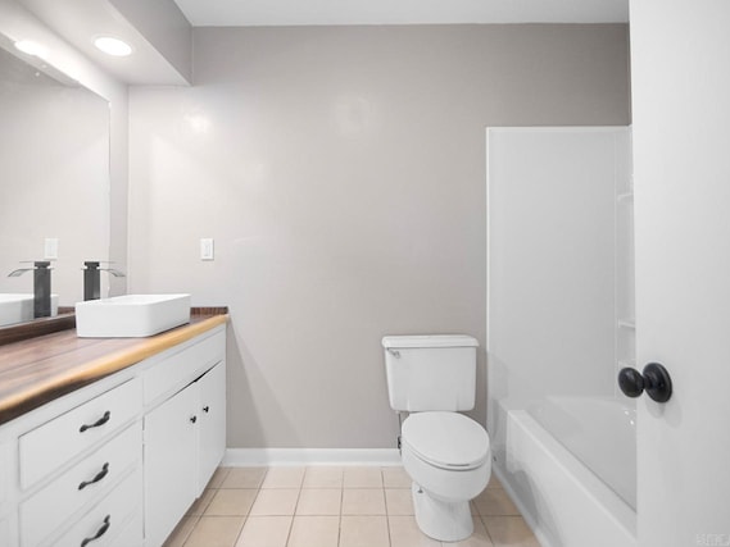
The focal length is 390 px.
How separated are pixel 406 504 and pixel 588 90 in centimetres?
237

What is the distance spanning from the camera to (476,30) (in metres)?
2.16

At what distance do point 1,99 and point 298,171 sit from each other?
4.03 ft

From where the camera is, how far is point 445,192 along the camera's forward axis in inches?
84.8

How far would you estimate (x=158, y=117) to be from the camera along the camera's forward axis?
2112 millimetres

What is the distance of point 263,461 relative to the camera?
7.01ft

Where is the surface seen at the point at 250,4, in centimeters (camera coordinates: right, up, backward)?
(-58, 137, -194)

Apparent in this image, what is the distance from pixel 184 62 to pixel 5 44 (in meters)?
0.80

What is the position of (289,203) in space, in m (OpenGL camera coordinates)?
(-0.42, 0.39, -2.12)

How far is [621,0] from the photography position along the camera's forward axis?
203 centimetres

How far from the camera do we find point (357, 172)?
2.13 meters

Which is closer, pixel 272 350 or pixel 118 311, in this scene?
pixel 118 311

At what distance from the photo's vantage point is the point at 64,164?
1.66 meters

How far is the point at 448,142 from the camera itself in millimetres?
2154

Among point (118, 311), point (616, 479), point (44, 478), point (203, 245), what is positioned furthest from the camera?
point (203, 245)

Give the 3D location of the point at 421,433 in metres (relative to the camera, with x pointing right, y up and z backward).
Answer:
(0.23, -0.67, -1.62)

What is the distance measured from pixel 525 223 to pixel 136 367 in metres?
1.97

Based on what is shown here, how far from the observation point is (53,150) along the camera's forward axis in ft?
5.24

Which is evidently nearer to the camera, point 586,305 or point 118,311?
point 118,311

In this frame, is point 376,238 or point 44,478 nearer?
point 44,478

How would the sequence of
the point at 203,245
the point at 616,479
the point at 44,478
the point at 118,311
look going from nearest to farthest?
1. the point at 44,478
2. the point at 118,311
3. the point at 616,479
4. the point at 203,245

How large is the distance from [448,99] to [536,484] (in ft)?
6.32

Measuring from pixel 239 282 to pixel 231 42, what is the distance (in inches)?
52.4
